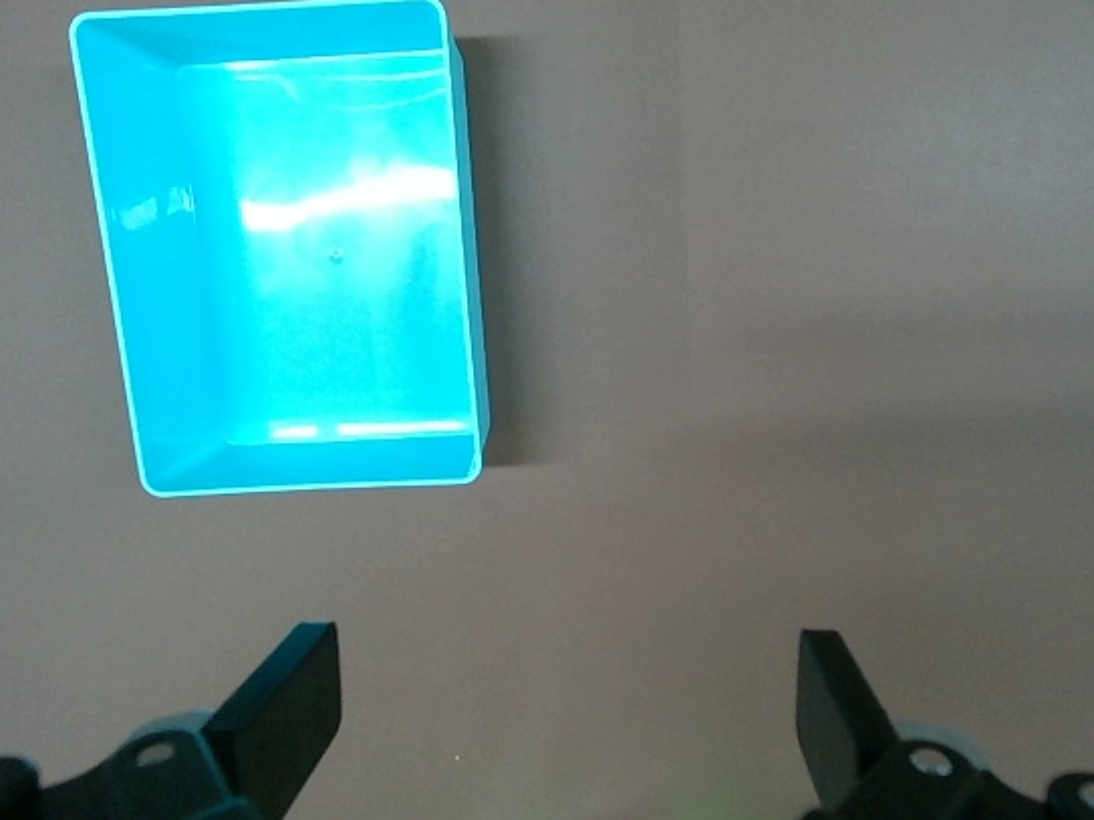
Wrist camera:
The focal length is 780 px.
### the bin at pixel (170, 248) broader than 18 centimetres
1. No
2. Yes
2

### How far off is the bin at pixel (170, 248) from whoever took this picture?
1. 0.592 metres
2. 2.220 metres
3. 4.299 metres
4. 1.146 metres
1

